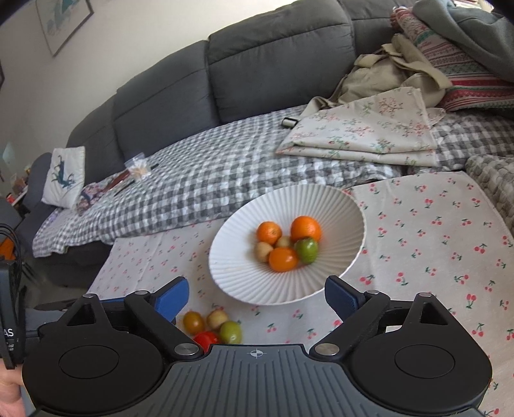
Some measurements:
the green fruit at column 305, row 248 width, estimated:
0.03 m
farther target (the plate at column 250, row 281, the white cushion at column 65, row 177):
the white cushion
